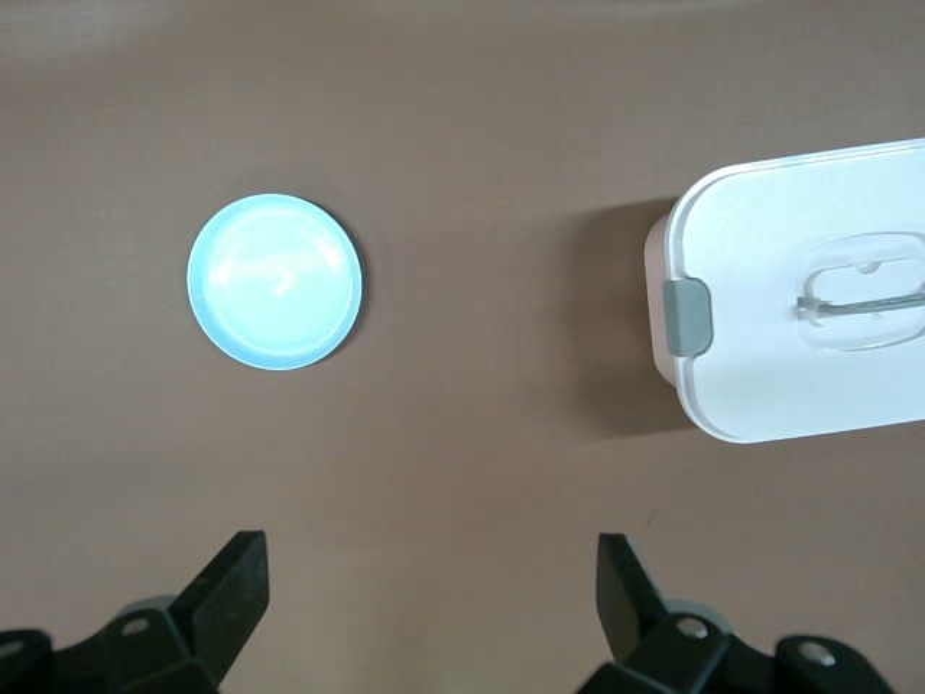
Tell me whether the jaws would still fall short of the box at (810, 289) once pushed 0.8 m along their axis. Return a boolean.
False
the move, not forward, that aims the claw at the box at (810, 289) in m? Roughly is fine. Number only. Positive means right and up.
(0.30, 0.09)
